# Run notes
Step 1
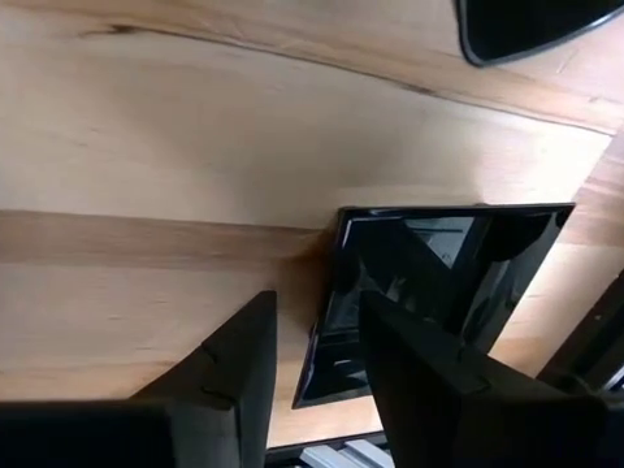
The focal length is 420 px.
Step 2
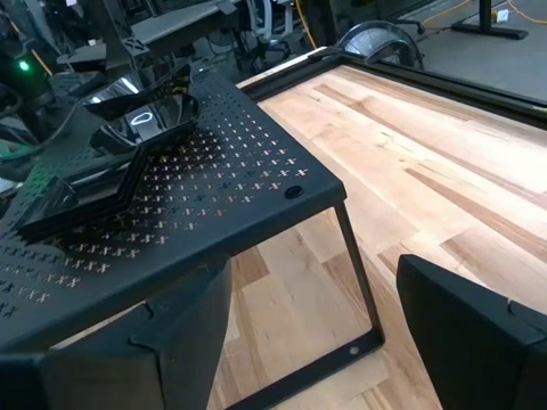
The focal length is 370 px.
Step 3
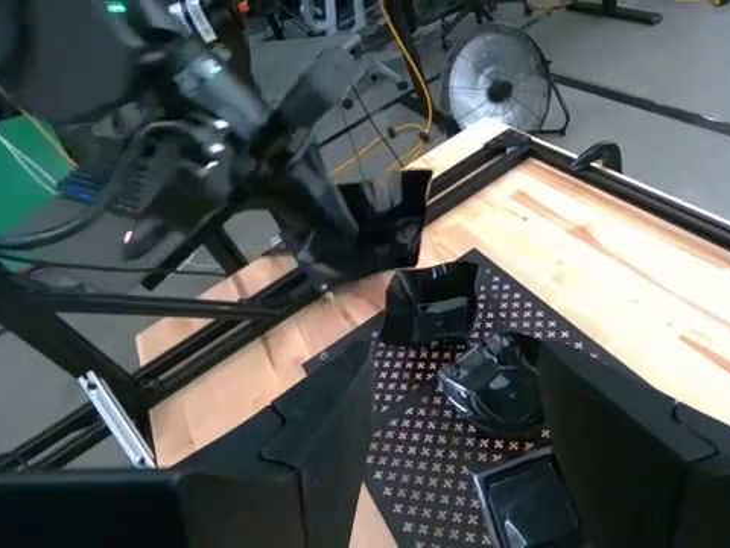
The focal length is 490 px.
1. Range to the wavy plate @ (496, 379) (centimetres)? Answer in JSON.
{"result_cm": 36.8}
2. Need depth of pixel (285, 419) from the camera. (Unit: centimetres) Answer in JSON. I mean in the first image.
{"result_cm": 15.0}
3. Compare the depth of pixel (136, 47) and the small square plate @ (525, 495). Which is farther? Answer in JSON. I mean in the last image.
{"result": "small square plate @ (525, 495)"}
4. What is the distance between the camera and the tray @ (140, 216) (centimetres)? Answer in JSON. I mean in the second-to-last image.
{"result_cm": 21.1}
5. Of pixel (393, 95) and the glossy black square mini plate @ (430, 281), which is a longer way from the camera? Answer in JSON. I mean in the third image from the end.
{"result": "glossy black square mini plate @ (430, 281)"}
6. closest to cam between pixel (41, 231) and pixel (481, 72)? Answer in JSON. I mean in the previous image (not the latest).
{"result": "pixel (41, 231)"}
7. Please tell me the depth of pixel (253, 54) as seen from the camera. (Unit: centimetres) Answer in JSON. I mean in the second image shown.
{"result_cm": 349.1}
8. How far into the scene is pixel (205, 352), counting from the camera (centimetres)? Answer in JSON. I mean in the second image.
{"result_cm": 8.1}
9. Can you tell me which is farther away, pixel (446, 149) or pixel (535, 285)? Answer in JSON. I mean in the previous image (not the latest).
{"result": "pixel (446, 149)"}
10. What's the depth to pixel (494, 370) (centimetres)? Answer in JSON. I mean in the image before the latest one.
{"result_cm": 6.4}
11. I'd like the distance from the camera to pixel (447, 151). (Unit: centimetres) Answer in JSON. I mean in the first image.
{"result_cm": 10.6}
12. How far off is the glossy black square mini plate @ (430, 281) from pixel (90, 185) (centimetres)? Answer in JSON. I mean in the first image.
{"result_cm": 9.1}
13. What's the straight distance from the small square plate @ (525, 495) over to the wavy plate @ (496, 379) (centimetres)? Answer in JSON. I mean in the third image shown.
{"result_cm": 8.5}
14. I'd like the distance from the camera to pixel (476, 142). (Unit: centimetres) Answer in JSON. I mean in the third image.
{"result_cm": 91.3}
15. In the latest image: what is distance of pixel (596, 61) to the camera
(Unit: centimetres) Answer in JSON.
{"result_cm": 274.4}
